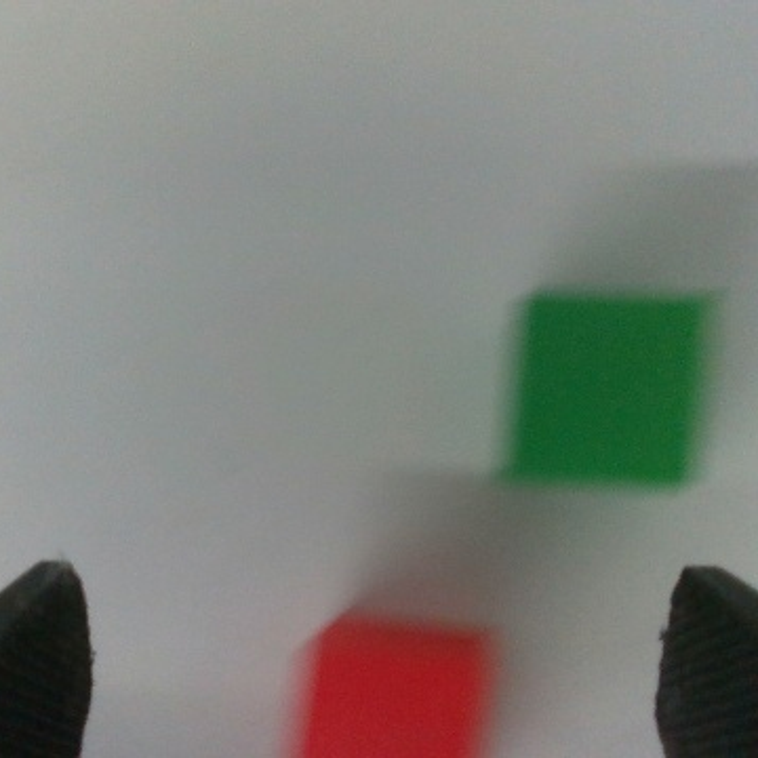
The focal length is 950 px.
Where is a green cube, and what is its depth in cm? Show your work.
Position in the image: (609, 348)
Edge pixels: (519, 386), (700, 391)
Span in pixels = sqrt((700 - 519)**2 + (391 - 386)**2) = 181 px
Real span ~ 5.0 cm
Depth = focal length * real span / span in pixels = 950 * 5.0 / 181 = 26.2 cm
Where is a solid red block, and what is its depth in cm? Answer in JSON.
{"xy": [399, 687], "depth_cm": 26.9}
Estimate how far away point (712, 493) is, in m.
0.288
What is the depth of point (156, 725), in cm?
30.6
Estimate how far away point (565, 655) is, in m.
0.288
